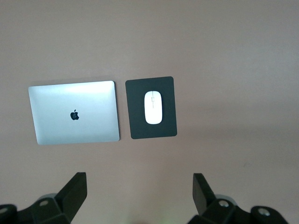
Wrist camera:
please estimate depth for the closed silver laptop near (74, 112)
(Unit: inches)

25 inches

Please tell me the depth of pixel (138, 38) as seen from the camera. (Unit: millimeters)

593 millimeters

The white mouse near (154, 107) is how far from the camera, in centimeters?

62 centimeters

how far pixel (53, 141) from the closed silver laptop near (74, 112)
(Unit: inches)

5 inches

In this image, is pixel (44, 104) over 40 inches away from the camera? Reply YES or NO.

NO

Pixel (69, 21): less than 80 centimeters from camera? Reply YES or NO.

YES

